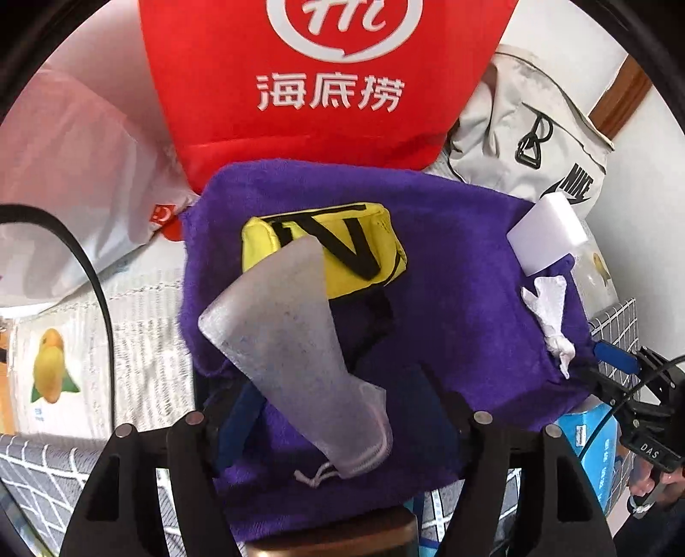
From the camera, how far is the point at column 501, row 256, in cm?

21.5 centimetres or so.

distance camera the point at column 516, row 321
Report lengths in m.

That's 0.192 metres.

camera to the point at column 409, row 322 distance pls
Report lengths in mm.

The depth is 175 millimetres.

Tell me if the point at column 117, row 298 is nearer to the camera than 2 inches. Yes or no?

no

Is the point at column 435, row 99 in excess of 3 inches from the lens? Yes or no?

yes

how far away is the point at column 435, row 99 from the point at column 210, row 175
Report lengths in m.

Estimated: 0.182 metres.

